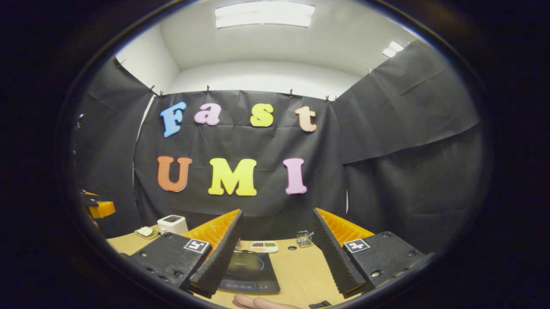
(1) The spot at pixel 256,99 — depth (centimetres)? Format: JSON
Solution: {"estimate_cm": 111.7}
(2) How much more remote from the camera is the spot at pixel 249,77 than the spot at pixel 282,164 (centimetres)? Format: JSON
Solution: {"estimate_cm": 41.0}
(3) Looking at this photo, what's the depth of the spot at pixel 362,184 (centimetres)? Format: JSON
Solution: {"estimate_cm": 77.1}
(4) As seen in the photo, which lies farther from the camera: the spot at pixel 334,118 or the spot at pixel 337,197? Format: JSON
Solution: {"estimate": "spot at pixel 334,118"}
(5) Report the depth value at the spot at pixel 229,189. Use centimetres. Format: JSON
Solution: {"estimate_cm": 87.9}
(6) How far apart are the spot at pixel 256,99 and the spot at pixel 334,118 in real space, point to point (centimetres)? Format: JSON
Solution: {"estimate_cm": 71.8}
